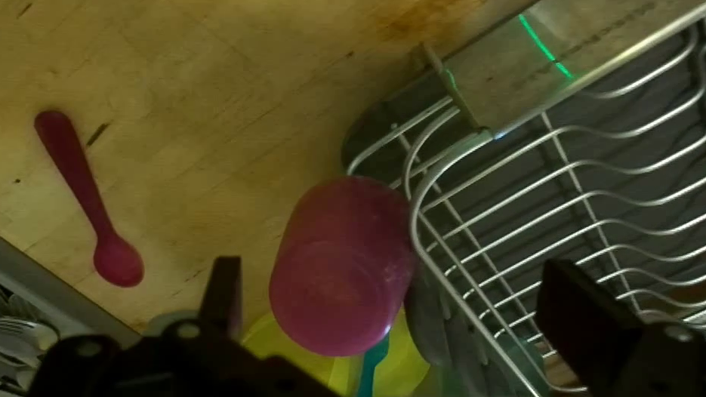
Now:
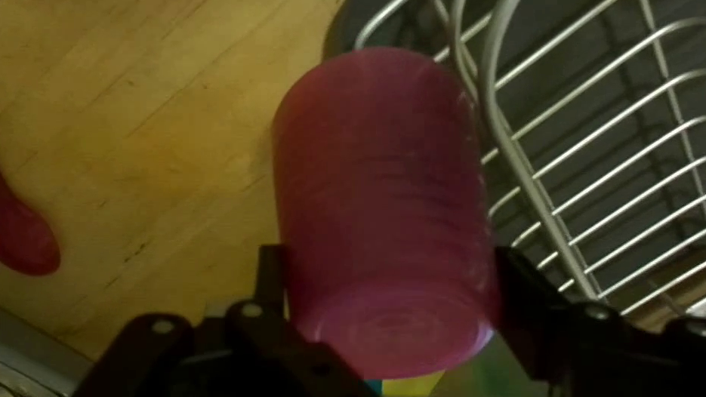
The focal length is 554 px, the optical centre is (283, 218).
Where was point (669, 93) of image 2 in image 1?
[585, 201]
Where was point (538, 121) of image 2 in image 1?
[491, 211]
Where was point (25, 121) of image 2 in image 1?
[128, 189]
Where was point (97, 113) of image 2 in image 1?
[176, 186]
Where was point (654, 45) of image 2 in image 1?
[569, 171]
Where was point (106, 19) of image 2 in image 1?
[188, 131]
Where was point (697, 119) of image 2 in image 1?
[605, 220]
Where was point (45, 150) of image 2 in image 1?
[139, 207]
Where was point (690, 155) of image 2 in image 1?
[605, 242]
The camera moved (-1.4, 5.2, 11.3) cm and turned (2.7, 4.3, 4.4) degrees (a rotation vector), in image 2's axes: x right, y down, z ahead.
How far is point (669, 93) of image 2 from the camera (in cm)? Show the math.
Match in image 1: (585, 201)
Lens distortion: small
Without the rotation = (585, 201) rotated by (-2.7, -4.3, -4.4) degrees = (532, 207)
Disparity in x = 532 − 669 = -137 px
Pixels from centre = 532 − 283 = 249 px
Depth = (focal length × move right − pixels from centre × move ahead) ÷ disparity = (554 × (-1.4) − 249 × 11.3) ÷ (-137) = (-775.6 − 2813.7) ÷ (-137) = -3589.3 ÷ (-137) = 26.2 cm
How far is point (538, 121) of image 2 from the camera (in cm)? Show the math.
Match in image 1: (491, 211)
Lens distortion: small
Without the rotation = (491, 211) rotated by (-2.7, -4.3, -4.4) degrees = (445, 223)
Disparity in y = 223 − 121 = 102 px
Pixels from centre = 223 − 218 = 5 px
Depth = (focal length × move down − pixels from centre × move ahead) ÷ disparity = (554 × 5.2 − 5 × 11.3) ÷ 102 = (2880.8 − 56.5) ÷ 102 = 2824.3 ÷ 102 = 27.7 cm
